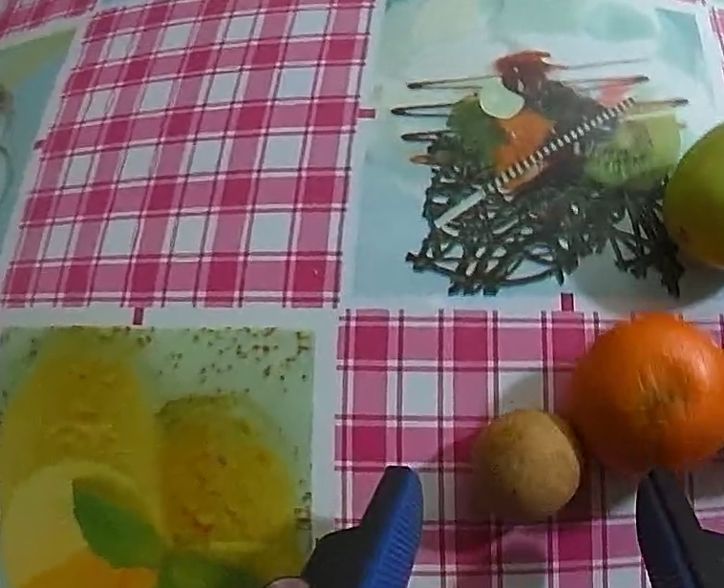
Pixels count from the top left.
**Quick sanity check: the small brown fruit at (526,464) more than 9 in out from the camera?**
no

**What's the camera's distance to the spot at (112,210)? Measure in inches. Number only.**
7

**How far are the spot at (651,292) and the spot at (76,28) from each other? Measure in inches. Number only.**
10

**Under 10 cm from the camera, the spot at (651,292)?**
no

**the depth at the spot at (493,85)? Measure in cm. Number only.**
18

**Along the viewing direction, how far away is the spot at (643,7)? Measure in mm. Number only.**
179

